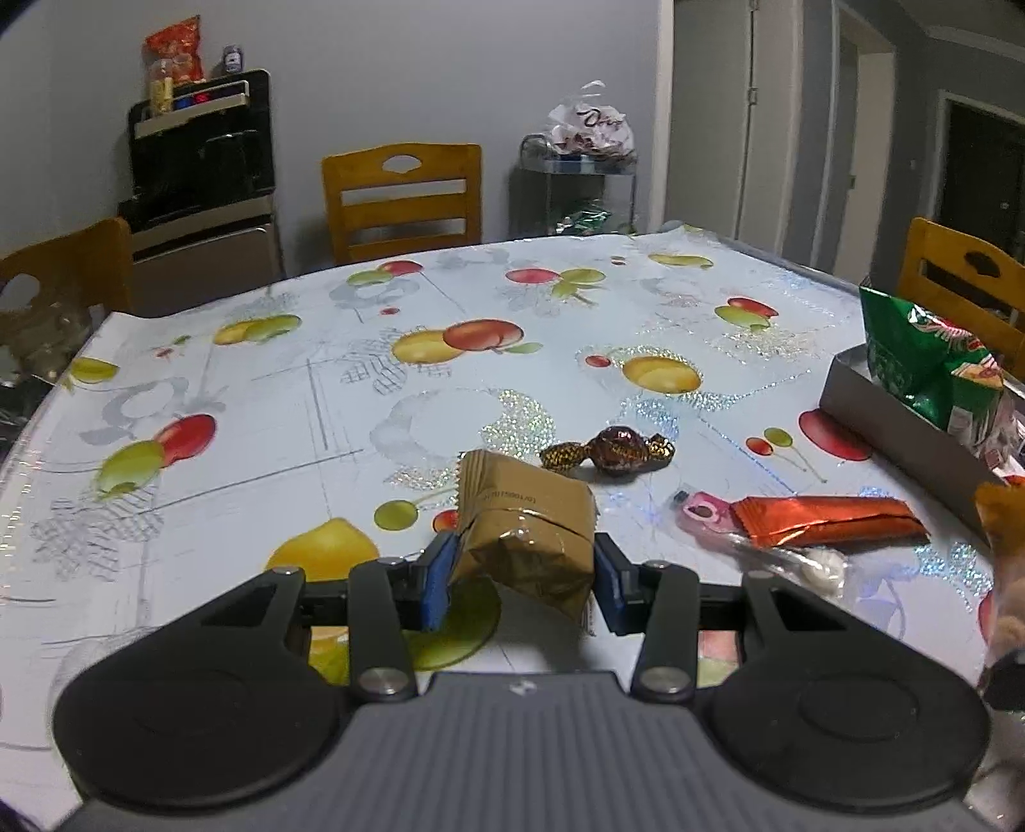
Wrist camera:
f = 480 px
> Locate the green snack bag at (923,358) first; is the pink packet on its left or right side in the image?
Left.
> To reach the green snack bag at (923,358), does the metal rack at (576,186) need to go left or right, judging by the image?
Right.
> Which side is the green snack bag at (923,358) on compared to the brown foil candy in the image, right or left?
Right.
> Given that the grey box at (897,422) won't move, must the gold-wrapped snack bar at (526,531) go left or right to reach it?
Right.
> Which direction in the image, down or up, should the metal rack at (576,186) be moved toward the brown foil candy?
Down.
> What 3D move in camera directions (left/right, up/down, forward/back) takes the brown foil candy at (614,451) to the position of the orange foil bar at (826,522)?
Right 9.1 centimeters, down 3.1 centimeters, back 4.0 centimeters.
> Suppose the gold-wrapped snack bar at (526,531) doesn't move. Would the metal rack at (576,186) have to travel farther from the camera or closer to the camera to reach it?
Closer.
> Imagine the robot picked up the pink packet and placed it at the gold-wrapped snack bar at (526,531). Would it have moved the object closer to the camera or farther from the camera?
Closer.
